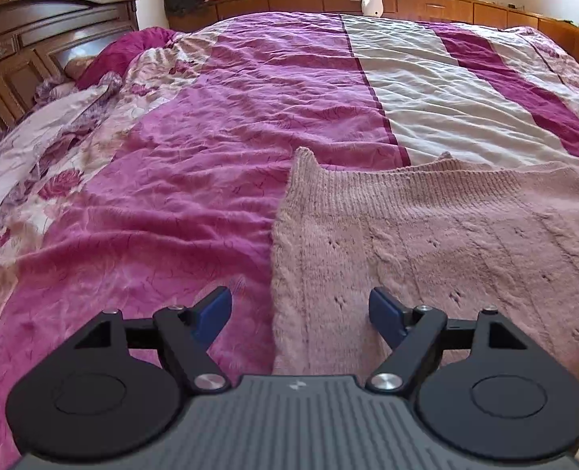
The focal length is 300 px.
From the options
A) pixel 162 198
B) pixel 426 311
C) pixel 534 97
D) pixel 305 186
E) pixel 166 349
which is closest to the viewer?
pixel 166 349

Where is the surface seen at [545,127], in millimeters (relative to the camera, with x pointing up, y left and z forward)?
(175, -426, 337)

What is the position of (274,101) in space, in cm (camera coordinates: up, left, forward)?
(22.0, 2.6, 46.2)

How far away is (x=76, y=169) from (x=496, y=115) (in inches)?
27.61

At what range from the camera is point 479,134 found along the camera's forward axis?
0.334 metres

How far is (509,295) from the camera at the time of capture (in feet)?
0.508

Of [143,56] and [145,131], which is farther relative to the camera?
[143,56]

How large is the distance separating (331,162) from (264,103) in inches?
8.36

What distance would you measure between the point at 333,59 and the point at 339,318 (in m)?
0.664

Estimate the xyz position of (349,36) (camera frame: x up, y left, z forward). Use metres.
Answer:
(0.598, -0.177, 0.750)

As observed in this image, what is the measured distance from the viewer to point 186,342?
7.8cm

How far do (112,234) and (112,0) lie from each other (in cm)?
175.4

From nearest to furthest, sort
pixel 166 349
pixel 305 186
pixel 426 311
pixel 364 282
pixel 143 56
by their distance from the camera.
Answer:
pixel 166 349 → pixel 426 311 → pixel 364 282 → pixel 305 186 → pixel 143 56

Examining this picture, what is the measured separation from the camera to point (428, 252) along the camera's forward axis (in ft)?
0.644

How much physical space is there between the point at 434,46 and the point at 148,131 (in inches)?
30.63

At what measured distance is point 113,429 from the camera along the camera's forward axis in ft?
0.136

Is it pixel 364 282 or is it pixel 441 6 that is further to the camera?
pixel 441 6

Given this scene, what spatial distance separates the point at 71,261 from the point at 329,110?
0.393 m

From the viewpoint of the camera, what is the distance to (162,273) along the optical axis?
233 millimetres

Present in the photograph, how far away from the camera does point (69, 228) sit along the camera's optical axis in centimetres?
27.9

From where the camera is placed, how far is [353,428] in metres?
0.047

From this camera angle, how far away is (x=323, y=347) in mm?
153

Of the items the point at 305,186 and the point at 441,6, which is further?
the point at 441,6
